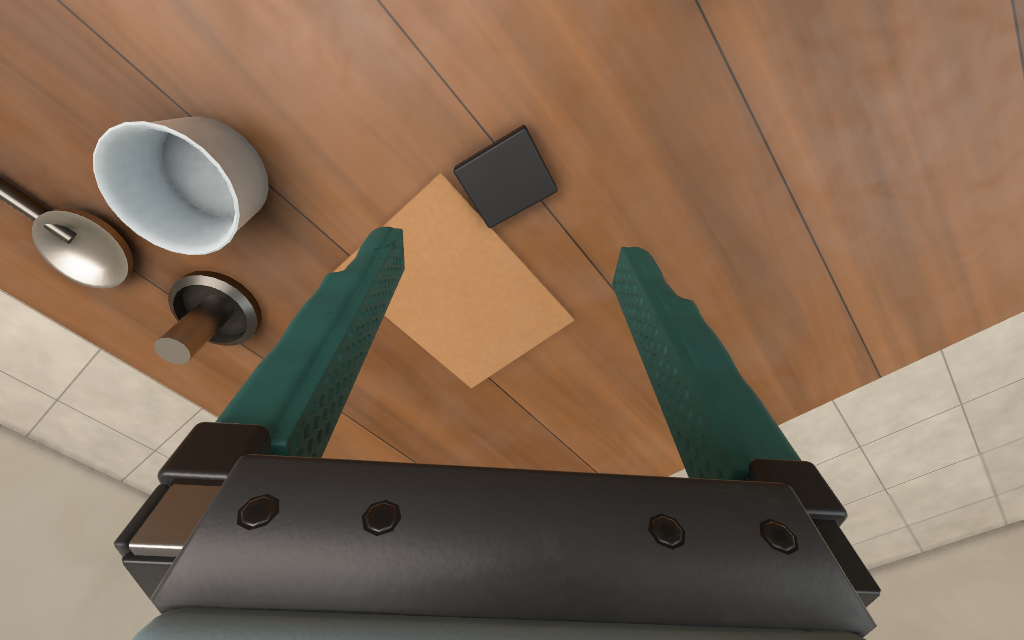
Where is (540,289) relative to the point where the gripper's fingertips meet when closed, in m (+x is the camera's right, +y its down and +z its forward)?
(0.023, -0.001, 0.186)

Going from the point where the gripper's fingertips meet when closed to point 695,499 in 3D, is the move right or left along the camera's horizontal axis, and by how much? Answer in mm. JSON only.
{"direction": "right", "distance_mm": 26}

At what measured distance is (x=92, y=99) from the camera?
0.28 meters

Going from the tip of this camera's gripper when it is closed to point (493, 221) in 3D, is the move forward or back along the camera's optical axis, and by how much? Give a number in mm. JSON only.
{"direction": "forward", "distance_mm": 145}

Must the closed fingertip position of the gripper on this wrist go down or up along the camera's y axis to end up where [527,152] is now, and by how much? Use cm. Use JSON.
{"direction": "up", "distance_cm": 8.6}

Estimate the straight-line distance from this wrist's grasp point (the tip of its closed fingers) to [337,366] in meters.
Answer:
0.09

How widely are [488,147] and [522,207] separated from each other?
0.149 ft

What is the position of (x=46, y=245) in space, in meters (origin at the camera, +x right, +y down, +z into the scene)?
(-0.341, -0.055, 0.320)

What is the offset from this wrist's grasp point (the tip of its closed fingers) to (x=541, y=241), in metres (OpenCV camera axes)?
(0.023, -0.036, 0.166)

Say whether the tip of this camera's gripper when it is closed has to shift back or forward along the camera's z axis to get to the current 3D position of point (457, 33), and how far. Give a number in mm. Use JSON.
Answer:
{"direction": "forward", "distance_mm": 93}

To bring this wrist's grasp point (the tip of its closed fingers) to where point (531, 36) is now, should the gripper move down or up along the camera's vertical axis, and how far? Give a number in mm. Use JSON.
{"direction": "up", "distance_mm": 145}

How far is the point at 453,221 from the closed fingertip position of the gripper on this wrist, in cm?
16.7

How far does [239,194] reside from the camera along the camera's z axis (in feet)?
0.88

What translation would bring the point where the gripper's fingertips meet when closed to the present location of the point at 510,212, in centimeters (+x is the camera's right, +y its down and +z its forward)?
(-0.1, -5.2, 14.1)

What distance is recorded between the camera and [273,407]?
0.08 metres

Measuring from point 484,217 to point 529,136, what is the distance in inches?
2.43

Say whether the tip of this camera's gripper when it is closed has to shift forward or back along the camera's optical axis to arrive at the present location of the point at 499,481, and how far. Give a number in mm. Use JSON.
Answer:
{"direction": "back", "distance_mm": 105}

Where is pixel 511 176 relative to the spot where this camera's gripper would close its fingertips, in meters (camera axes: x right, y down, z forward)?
(0.000, -0.073, 0.127)

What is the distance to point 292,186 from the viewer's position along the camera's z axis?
30.9 centimetres

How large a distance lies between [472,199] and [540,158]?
0.175ft
